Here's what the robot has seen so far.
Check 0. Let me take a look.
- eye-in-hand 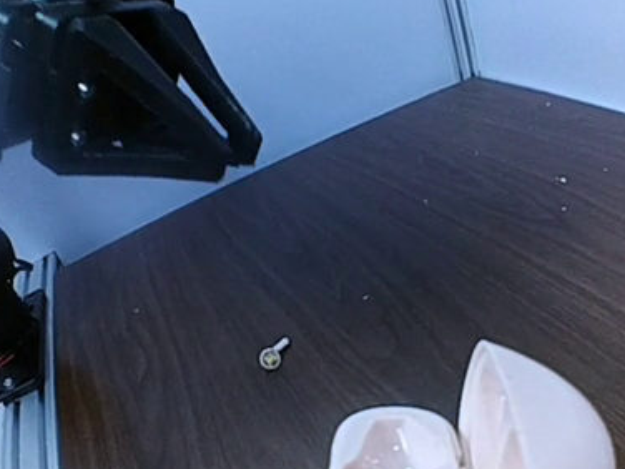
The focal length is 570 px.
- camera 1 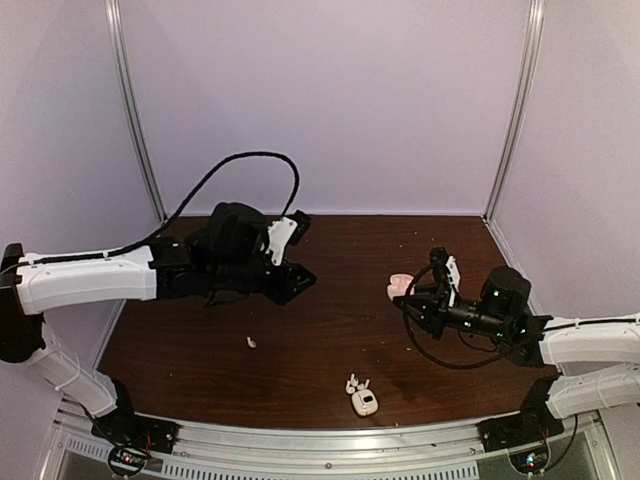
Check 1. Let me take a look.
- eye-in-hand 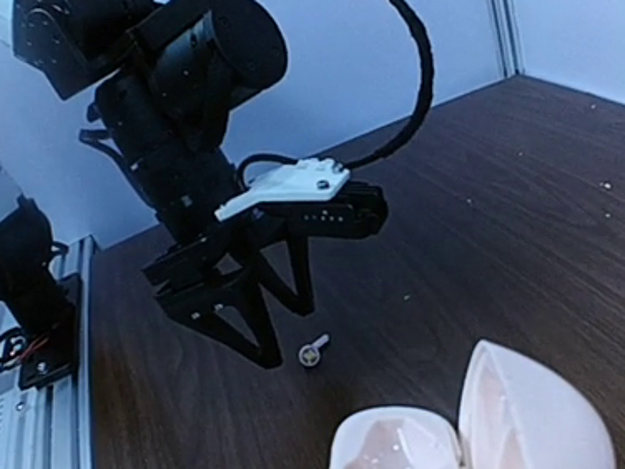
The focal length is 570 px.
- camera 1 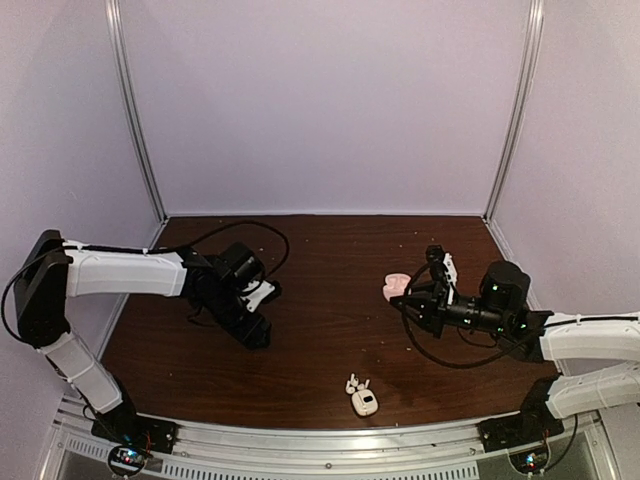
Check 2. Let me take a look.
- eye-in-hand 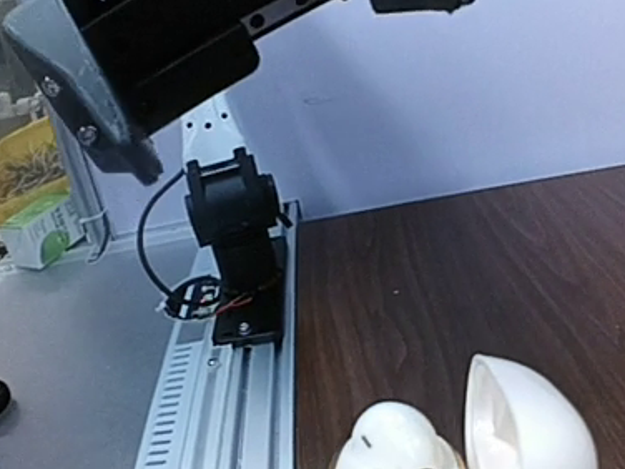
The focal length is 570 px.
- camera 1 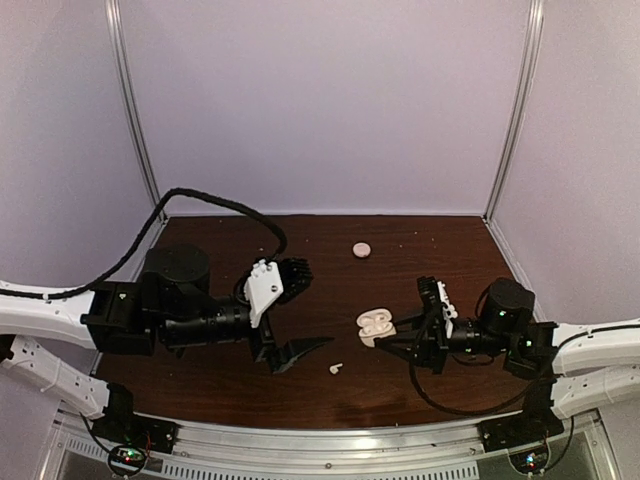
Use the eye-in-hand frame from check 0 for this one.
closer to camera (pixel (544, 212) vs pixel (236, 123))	pixel (236, 123)
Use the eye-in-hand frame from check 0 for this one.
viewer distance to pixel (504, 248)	0.46 metres
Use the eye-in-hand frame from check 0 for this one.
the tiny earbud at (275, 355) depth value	0.44 metres
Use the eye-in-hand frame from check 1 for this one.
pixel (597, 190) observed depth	0.50 metres
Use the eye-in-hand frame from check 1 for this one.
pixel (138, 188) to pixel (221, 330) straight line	0.10 metres
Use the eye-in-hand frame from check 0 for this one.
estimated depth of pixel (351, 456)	0.08 metres
